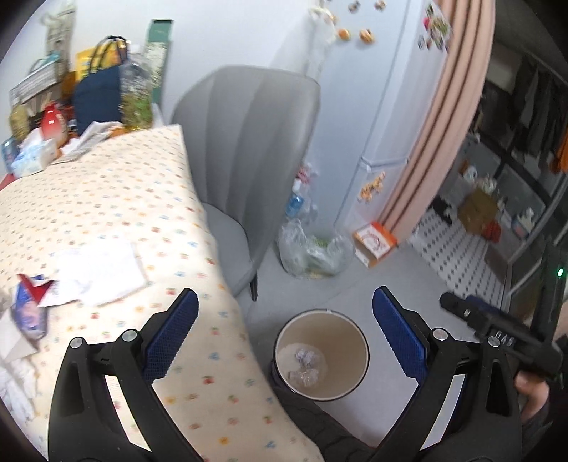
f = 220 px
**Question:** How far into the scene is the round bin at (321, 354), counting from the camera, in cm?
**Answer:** About 63.4 centimetres.

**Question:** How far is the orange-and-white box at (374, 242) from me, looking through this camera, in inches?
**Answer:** 47.9 inches or so.

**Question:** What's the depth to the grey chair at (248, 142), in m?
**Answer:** Around 0.554 metres.

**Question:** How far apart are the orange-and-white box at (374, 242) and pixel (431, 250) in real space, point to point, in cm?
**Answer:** approx 68.1 centimetres

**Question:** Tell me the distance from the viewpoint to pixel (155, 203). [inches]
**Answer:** Somewhere near 10.1 inches.

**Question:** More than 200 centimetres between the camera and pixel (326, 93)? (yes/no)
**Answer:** No.

